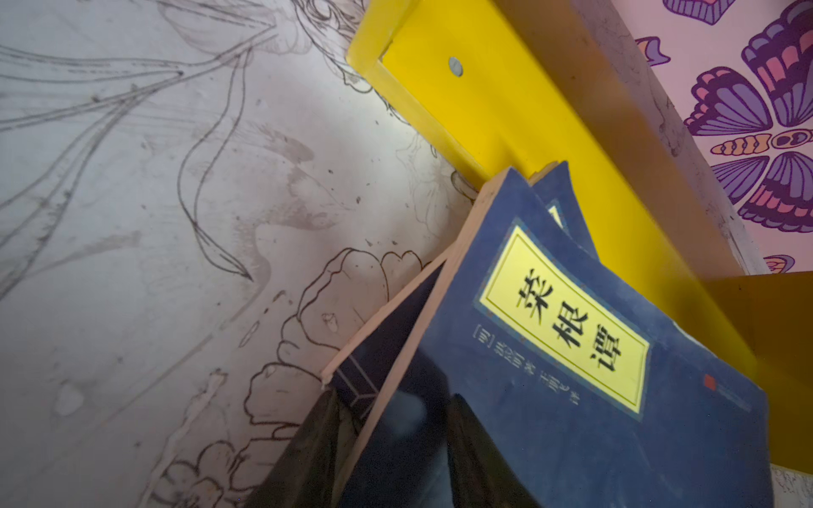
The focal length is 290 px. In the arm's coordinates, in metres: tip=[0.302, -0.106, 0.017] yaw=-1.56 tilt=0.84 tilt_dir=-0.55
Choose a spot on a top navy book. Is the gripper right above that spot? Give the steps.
Top navy book: pixel (572, 352)
Going straight down, the gripper lands at: (388, 413)
Offset right in the picture ≈ 0.071 m
Offset up in the picture ≈ 0.016 m
Picture right, in the arm's axes = (cos(yaw), sin(yaw)) = (cos(-1.56), sin(-1.56)) = (0.011, -1.000)
Picture up, in the arm's axes = (-sin(yaw), cos(yaw)) = (1.000, 0.011)
Move = offset right × picture right + offset up × picture up = 0.071 × (0.011, -1.000) + 0.016 × (1.000, 0.011) = (0.017, -0.071) m
Goal = tip + move = (0.302, -0.106) + (0.017, -0.071) = (0.319, -0.177) m
Distance to move = √(0.017² + (-0.071)²) = 0.073 m
Lined up (within 0.02 m)? 0.073 ≥ 0.02, so no
